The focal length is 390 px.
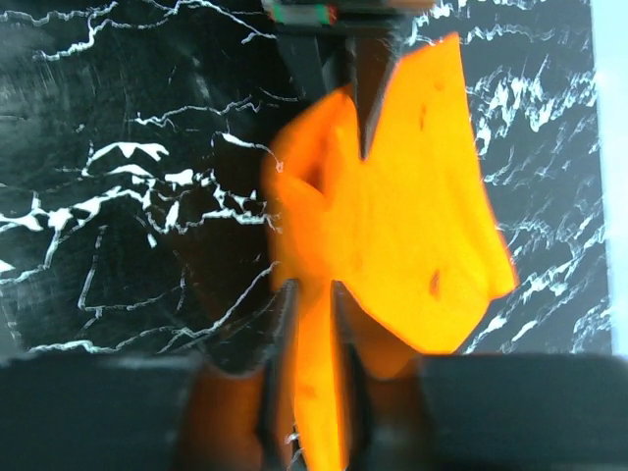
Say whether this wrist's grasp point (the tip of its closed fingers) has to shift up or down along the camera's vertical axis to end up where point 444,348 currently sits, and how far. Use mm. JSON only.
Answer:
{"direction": "down", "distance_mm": 64}

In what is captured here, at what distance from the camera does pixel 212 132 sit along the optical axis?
207 millimetres

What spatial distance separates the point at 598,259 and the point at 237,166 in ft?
1.955

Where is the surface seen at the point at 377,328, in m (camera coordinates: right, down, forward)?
(0.015, 0.022, 0.096)

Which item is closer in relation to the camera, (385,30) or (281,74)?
(385,30)

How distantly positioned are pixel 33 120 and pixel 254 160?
10.4 centimetres

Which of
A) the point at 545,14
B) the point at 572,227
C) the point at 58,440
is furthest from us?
the point at 572,227

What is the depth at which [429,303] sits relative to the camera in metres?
0.280

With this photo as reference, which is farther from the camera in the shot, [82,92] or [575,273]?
[575,273]

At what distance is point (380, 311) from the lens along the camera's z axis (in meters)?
0.249

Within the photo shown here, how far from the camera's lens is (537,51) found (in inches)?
16.95

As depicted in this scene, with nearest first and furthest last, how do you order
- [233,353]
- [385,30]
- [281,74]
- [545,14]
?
1. [233,353]
2. [385,30]
3. [281,74]
4. [545,14]

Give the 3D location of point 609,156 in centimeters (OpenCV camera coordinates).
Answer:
(43.2, -12.3, 56.2)

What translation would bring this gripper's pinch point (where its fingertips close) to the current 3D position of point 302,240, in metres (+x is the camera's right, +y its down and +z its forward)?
(-0.006, -0.019, 0.059)

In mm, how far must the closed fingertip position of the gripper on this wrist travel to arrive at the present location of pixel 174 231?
90

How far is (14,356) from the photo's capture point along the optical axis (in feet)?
0.524

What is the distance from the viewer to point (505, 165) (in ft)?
1.300

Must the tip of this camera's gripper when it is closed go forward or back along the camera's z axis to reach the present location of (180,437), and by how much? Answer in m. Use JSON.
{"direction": "back", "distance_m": 0.117}

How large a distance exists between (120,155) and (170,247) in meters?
0.050

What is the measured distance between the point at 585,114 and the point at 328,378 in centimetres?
53.3

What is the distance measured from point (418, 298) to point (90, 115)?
0.224 m

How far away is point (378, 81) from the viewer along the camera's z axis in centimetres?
18.1

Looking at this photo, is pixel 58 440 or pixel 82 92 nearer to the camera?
pixel 58 440

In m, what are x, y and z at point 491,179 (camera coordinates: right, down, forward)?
(0.172, -0.060, 0.379)

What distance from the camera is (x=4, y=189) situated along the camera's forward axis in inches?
6.11

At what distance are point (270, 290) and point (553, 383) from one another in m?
0.207

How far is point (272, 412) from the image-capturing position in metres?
0.062
